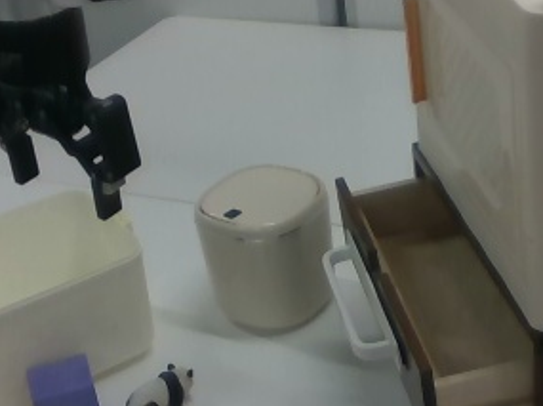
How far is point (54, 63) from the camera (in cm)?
80.8
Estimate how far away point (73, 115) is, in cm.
83.5
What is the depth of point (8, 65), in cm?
80.4
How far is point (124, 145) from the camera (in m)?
0.847
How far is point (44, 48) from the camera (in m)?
0.798
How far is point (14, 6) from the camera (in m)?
0.769
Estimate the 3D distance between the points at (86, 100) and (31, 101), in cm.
5.1
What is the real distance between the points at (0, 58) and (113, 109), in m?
0.084
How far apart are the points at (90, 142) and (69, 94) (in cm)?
4.2
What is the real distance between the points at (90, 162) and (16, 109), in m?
0.070
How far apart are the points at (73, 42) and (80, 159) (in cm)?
8.8
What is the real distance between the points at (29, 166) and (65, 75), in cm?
13.5
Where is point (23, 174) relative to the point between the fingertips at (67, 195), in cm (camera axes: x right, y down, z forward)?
-3.8, -1.8, 1.3
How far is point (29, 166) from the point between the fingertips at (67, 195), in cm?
4.5
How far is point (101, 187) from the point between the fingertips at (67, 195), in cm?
5.8
